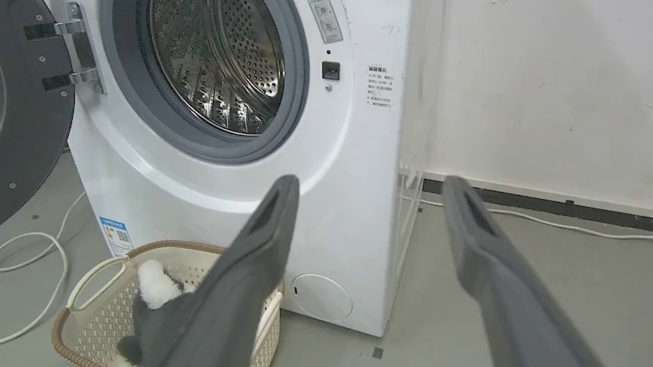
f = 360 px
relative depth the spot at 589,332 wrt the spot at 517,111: -226 mm
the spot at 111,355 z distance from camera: 632 mm
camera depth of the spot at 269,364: 602 mm
